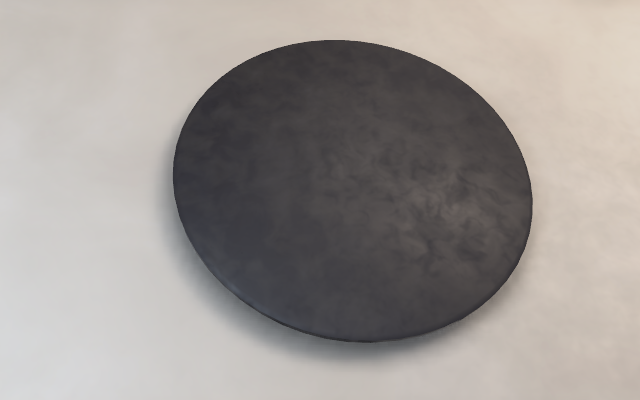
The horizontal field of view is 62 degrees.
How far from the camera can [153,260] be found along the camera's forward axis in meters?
0.771

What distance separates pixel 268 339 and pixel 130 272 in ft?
0.724

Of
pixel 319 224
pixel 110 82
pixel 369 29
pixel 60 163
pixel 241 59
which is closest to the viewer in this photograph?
pixel 319 224

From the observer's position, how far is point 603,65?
109.3 cm

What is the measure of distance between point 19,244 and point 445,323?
2.015 ft

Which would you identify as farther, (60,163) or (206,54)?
(206,54)

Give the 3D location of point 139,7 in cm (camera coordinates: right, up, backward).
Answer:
(-35.7, 38.1, -105.0)

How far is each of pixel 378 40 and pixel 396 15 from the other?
9.2 centimetres

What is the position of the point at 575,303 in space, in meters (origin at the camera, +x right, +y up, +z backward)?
(0.386, -0.156, -0.801)

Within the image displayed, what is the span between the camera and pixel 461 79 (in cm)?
103.1

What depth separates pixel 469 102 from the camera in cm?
94.4

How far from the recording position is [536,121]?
991mm

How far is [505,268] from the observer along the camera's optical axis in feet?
2.539

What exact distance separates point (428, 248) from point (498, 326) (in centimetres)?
15.0

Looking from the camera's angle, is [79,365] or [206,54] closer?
[79,365]

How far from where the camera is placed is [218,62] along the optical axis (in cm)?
99.2

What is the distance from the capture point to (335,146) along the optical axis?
86.2 cm

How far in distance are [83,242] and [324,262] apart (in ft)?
1.161

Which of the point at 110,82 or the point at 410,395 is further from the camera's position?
the point at 110,82

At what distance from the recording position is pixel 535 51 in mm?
1096

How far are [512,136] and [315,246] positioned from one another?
1.347 ft

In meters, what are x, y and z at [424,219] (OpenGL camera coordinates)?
(0.159, -0.030, -0.805)

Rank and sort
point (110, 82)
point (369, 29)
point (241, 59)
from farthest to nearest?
point (369, 29), point (241, 59), point (110, 82)
